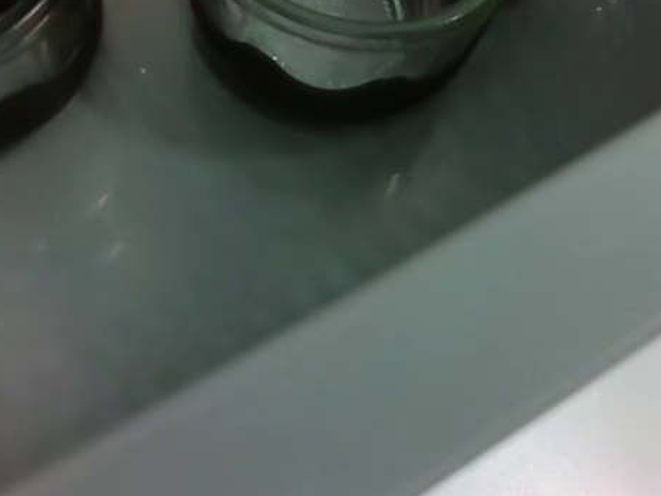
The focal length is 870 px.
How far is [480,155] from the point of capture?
231mm

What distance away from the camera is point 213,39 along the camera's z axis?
0.212 metres

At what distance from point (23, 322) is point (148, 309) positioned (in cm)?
2.8

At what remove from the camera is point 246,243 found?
214 mm

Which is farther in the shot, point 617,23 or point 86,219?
point 617,23

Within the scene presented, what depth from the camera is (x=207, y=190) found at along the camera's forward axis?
217 millimetres

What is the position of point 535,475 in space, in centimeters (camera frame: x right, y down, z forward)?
(4.7, 5.2, 20.4)

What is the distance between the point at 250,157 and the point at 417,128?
4.5 cm

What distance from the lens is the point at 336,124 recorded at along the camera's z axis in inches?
8.83

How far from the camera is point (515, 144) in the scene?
23.3cm

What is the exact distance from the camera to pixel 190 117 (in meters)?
0.223

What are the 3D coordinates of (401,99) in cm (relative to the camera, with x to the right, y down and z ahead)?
(1.8, -3.7, 21.8)

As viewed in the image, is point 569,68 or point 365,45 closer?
point 365,45

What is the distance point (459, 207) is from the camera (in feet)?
0.739

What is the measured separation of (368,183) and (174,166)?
4.9 cm

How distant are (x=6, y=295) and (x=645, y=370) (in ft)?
0.503

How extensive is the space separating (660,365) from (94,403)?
135mm

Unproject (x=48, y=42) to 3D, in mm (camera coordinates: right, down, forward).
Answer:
(-59, -43, 184)

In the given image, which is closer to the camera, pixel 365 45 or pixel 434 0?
pixel 365 45

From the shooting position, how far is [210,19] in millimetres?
203

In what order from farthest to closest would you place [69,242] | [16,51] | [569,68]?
[569,68], [69,242], [16,51]

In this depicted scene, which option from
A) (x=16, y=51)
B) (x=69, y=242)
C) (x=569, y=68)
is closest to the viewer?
(x=16, y=51)
